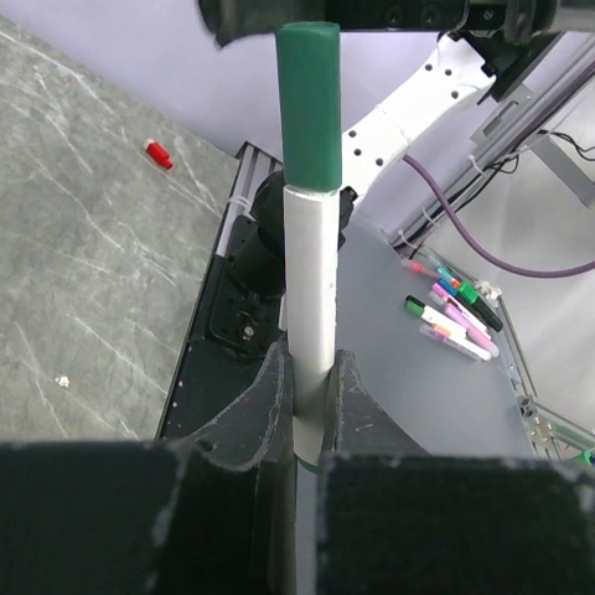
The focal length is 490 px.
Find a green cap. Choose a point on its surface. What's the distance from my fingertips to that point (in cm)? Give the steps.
Where the fingertips would meet: at (321, 358), depth ≈ 14.9 cm
Green cap: at (308, 46), depth ≈ 8.4 cm
Ahead = object depth - fingertip depth = 8.4 - 14.9 = -6.5 cm
Right of the fingertips ≈ 0.0 cm
Down from the fingertips ≈ -6.2 cm
Straight-line distance = √(ahead² + right² + down²) = √((-6.5)² + 0.0² + (-6.2)²) = 9.0 cm
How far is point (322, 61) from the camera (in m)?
0.086
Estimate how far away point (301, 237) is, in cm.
10.5
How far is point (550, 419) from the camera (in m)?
0.732
